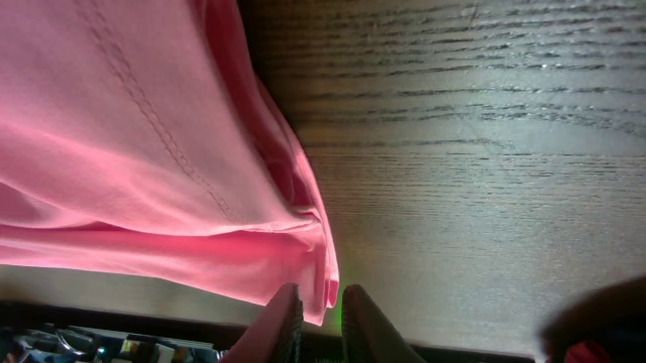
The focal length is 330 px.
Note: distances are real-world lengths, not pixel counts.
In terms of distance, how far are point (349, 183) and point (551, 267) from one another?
112 millimetres

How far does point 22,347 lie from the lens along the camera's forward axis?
1.578 ft

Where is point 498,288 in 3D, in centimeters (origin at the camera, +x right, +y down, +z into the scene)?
(10.0, 6.1, 18.3)

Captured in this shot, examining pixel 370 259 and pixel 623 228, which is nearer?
pixel 623 228

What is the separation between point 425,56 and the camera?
2.94 inches

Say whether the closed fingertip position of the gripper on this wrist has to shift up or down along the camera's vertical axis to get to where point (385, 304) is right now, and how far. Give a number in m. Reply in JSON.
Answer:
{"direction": "down", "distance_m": 0.052}

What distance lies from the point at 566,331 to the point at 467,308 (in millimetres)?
83

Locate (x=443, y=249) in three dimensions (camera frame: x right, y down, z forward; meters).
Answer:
(0.057, 0.032, 0.152)

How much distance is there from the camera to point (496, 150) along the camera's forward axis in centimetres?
9.6

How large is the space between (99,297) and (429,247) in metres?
0.36

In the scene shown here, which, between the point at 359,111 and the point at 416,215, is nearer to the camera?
the point at 359,111

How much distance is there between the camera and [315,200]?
12.0cm

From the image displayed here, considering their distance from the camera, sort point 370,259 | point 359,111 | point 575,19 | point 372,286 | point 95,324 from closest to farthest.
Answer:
point 575,19 → point 359,111 → point 370,259 → point 372,286 → point 95,324

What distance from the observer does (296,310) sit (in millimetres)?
74

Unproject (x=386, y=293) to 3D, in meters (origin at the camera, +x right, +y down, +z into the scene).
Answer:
(0.043, 0.074, 0.213)

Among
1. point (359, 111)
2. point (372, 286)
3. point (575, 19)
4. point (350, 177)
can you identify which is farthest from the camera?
point (372, 286)

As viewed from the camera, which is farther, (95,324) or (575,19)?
(95,324)

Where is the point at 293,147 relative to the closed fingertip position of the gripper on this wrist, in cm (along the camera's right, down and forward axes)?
(-0.8, -4.5, 0.6)

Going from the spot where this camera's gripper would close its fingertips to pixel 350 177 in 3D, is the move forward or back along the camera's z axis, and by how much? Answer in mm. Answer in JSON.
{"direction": "forward", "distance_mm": 20}

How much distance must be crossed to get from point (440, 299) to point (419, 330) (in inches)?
3.43

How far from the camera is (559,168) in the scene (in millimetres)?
98

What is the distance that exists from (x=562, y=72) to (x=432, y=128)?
3.1cm

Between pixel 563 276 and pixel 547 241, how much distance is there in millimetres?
43

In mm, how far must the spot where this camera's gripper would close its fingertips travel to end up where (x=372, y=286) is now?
118

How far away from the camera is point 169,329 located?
1.353 feet

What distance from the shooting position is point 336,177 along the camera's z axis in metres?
0.12

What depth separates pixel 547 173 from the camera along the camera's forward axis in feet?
0.33
